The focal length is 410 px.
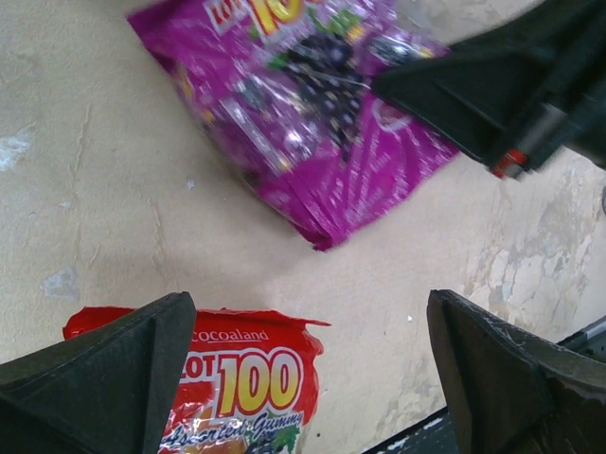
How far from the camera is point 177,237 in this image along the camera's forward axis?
0.246 metres

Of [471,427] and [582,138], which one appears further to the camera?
[582,138]

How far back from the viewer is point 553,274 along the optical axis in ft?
1.504

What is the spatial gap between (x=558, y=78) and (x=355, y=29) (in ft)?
0.351

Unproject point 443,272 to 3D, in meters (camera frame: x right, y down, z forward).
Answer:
(0.128, 0.042, 0.362)

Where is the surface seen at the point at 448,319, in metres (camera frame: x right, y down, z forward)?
(0.046, 0.029, 0.126)

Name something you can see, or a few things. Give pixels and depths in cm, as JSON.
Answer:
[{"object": "glossy red pouch", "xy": [238, 378], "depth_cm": 18.5}]

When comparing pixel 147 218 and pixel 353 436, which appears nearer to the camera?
pixel 147 218

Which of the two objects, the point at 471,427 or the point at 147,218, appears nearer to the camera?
the point at 471,427

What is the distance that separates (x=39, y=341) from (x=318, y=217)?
15.6 centimetres

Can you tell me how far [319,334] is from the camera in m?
0.297

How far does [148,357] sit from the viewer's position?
0.114m

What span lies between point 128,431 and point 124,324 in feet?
0.086

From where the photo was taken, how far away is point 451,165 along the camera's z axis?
1.186 feet

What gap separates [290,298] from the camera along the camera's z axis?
285 mm

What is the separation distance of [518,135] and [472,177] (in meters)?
0.184

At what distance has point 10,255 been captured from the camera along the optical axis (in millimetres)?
207

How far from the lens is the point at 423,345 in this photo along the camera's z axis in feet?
1.155
